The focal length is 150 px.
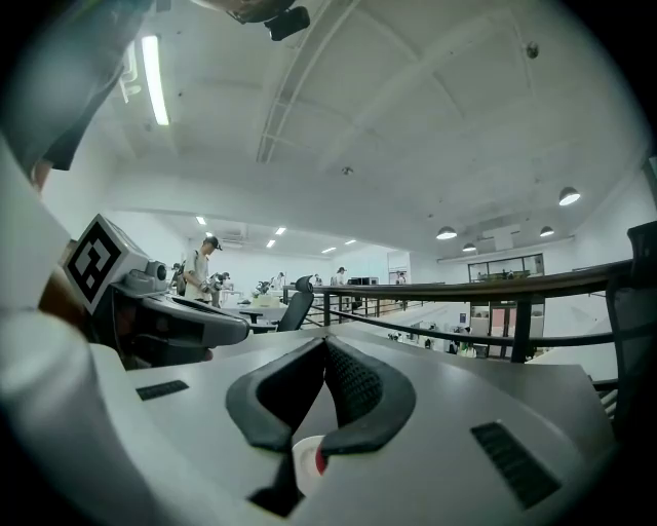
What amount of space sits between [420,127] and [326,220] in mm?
2563

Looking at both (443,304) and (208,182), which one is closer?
(208,182)

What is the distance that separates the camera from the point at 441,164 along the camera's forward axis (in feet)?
8.42

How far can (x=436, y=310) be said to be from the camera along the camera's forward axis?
18.588 feet

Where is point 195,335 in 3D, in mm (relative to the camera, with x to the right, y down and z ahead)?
(-114, 64, 101)

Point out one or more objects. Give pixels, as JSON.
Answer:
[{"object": "plate", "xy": [305, 459]}]

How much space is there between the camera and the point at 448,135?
6.184 feet

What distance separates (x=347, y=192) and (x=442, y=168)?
2277mm

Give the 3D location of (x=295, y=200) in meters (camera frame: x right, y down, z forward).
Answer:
(-0.684, -1.244, 3.057)

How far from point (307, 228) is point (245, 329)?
3180 mm

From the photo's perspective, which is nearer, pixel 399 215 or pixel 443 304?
pixel 399 215

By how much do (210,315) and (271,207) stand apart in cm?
310.9

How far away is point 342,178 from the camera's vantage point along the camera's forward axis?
3.45 meters

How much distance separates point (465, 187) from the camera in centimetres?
291.2

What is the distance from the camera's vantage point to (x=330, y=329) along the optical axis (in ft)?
3.08

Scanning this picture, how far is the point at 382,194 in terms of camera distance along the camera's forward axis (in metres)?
3.91

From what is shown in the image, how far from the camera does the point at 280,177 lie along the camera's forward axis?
2.88 meters

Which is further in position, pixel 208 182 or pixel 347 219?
pixel 347 219
